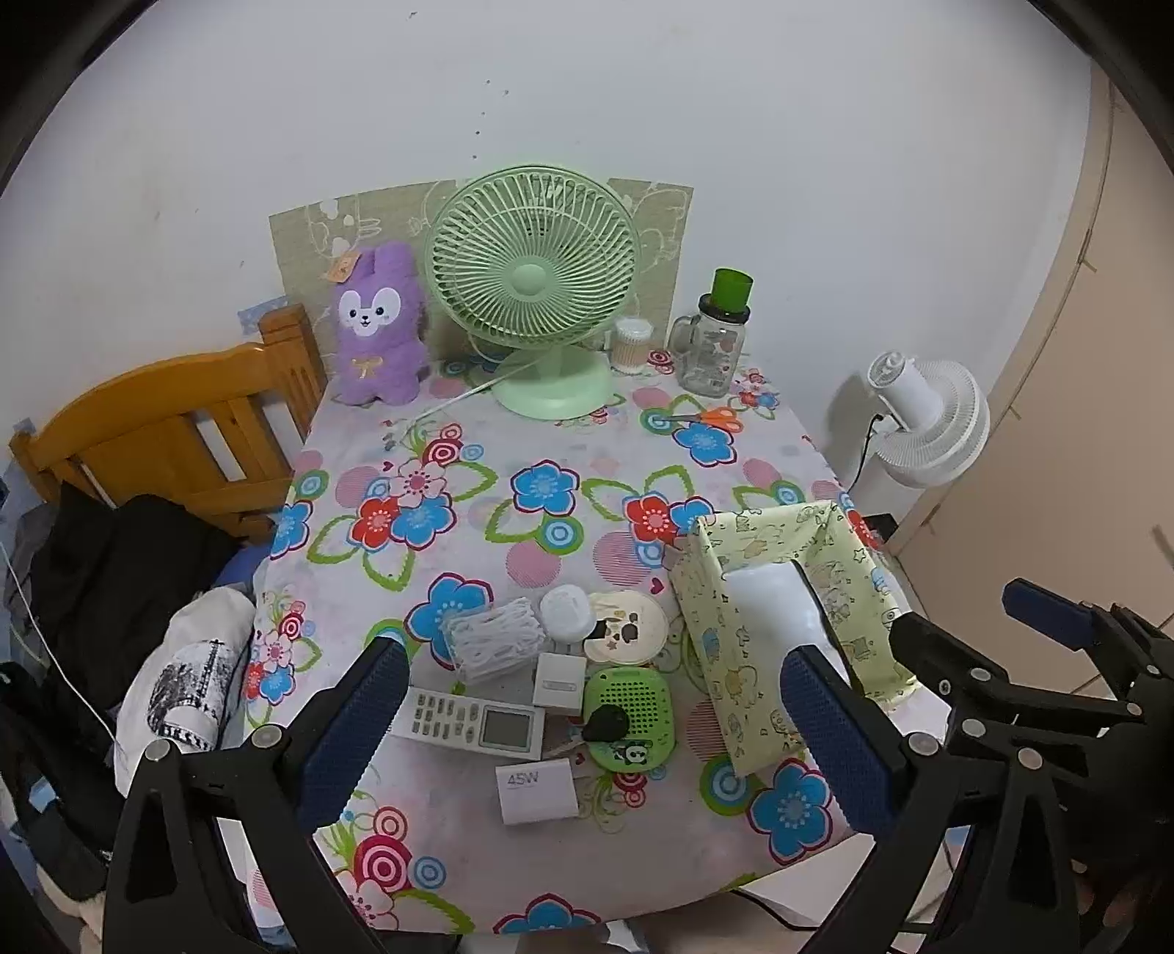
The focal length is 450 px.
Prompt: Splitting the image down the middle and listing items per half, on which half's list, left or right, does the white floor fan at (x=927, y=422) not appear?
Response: Left

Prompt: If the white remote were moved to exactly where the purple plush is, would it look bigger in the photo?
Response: No

